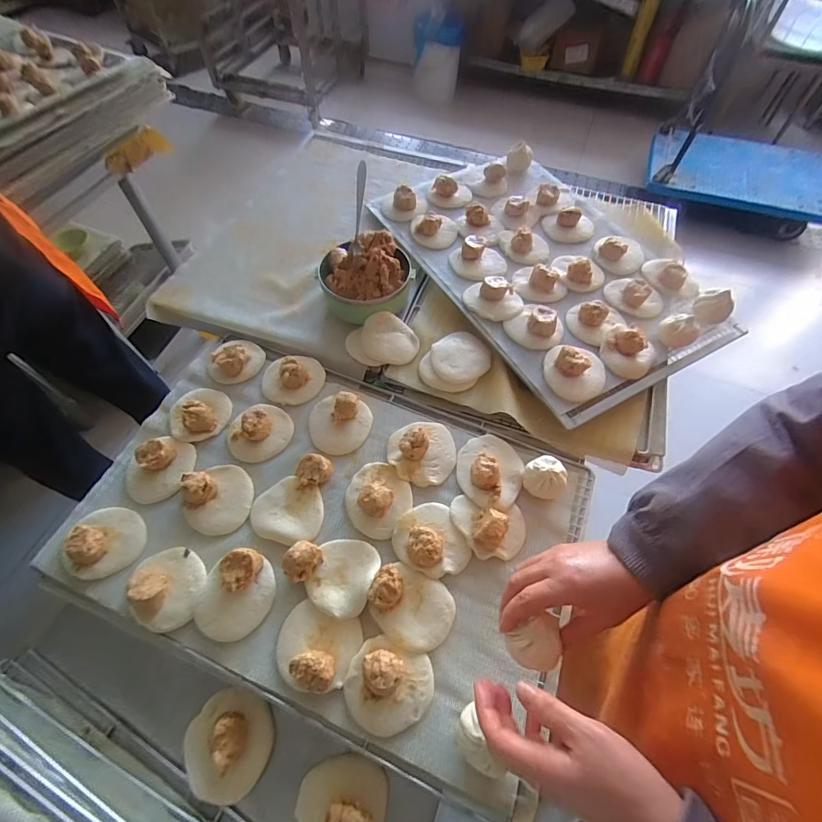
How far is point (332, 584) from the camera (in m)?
0.464
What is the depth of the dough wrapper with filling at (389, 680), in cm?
42.2
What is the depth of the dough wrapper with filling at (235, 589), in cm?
46.4
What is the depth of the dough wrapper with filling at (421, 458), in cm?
55.3
